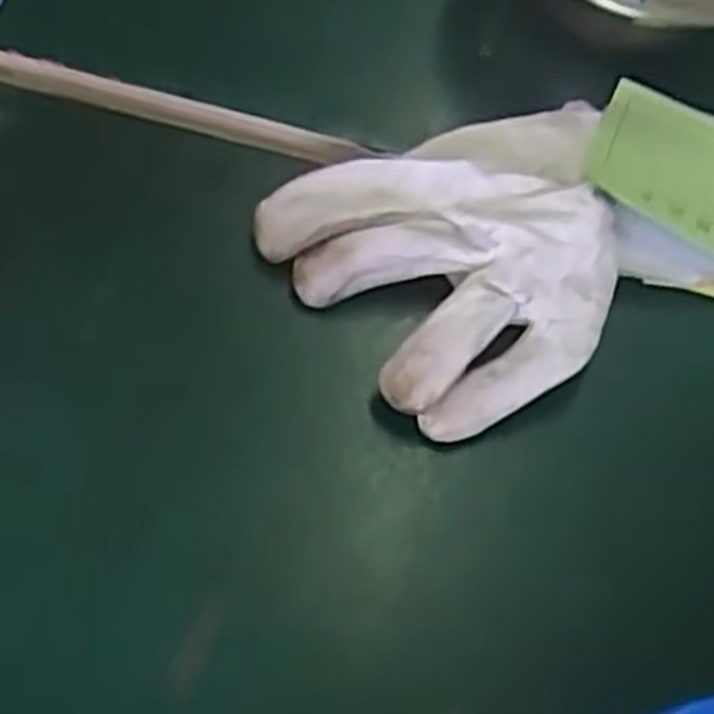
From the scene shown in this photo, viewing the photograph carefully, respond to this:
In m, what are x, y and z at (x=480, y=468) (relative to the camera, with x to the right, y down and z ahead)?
(0.041, 0.037, 0.322)

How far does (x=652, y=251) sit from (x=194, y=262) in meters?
0.161

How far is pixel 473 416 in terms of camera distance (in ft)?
1.029

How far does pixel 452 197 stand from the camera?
33.5cm

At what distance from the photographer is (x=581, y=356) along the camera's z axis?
32.0cm

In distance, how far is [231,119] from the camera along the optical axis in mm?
362

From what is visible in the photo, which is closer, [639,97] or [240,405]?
[240,405]

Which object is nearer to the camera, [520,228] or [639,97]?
[520,228]

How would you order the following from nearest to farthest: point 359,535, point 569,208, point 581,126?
point 359,535 → point 569,208 → point 581,126

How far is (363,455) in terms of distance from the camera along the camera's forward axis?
312 mm

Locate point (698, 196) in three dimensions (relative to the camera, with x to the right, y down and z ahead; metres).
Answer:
(0.122, -0.057, 0.352)

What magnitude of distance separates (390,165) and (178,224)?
7.8cm

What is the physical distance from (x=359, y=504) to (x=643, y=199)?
5.81 inches

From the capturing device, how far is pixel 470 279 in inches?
12.77

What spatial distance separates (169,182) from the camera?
35.7 cm

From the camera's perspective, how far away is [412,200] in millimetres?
335

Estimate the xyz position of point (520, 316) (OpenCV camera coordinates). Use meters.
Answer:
(0.054, -0.013, 0.322)

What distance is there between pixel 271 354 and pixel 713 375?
15.5cm

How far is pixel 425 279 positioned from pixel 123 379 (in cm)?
10.8

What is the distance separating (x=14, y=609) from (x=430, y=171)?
0.196 metres

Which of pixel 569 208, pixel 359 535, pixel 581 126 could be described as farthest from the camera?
pixel 581 126

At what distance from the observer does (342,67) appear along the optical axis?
0.648m

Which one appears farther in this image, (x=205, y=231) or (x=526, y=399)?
(x=205, y=231)
